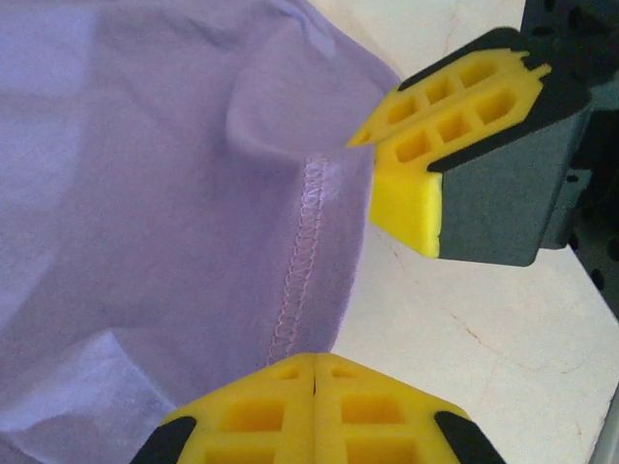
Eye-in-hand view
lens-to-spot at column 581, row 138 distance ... 4 in.
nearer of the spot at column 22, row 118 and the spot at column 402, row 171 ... The spot at column 402, row 171.
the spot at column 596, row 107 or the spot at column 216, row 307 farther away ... The spot at column 216, row 307.
